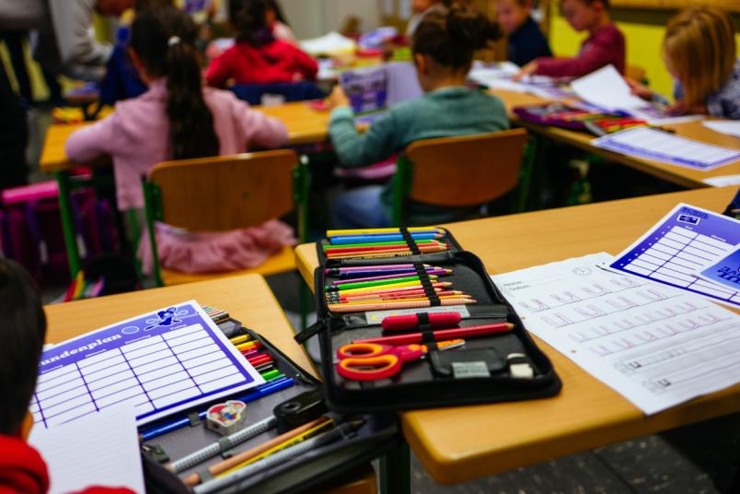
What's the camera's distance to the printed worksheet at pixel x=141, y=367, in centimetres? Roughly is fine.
107
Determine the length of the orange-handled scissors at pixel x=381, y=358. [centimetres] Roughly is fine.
13
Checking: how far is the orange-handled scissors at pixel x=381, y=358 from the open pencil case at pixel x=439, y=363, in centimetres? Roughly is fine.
6
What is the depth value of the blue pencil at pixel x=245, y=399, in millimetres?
1018
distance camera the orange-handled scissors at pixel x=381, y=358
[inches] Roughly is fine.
38
